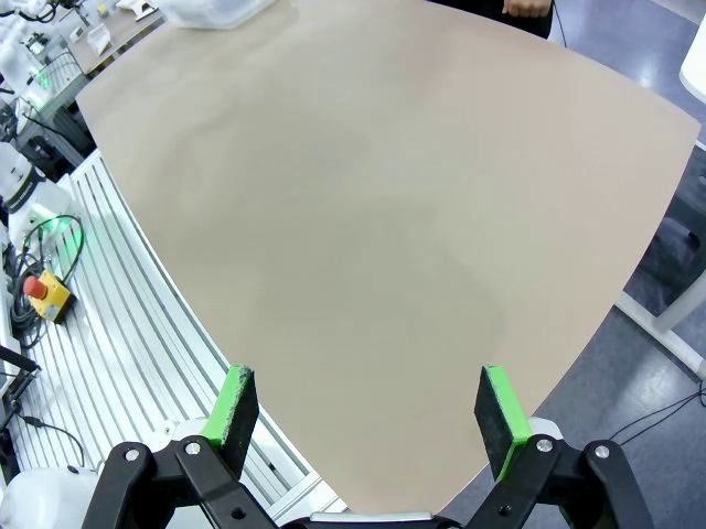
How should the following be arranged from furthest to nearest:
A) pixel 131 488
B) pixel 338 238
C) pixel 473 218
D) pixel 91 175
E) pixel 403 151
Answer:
pixel 91 175 > pixel 403 151 > pixel 338 238 > pixel 473 218 > pixel 131 488

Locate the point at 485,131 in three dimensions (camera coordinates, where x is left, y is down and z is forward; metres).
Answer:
(-0.146, -0.158, 0.409)

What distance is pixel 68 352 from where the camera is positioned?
1.984 feet

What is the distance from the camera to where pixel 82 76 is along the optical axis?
1.404 m

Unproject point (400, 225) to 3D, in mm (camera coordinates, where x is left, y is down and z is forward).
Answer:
(-44, -46, 379)

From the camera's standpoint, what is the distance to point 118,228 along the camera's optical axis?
2.344 feet

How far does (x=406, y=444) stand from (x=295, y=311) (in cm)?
15.6

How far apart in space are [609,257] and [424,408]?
21.6cm

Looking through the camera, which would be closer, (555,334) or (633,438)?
(555,334)

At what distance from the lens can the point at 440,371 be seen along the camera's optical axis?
30.8cm

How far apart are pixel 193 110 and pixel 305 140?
24.9 centimetres

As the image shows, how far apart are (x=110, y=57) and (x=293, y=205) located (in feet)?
5.863

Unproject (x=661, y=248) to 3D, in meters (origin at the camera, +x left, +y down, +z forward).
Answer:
(-1.091, -0.090, 1.121)

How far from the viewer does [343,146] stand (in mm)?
446

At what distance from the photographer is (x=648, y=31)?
1.742m

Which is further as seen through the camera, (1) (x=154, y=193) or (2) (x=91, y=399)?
(2) (x=91, y=399)

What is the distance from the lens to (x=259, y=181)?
0.453 meters

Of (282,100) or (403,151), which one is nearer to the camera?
(403,151)

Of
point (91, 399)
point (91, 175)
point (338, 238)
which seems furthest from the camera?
point (91, 175)

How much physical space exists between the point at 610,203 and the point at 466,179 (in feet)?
0.501

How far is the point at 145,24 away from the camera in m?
1.425

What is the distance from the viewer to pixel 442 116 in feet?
1.424

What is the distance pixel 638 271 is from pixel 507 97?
1056 mm
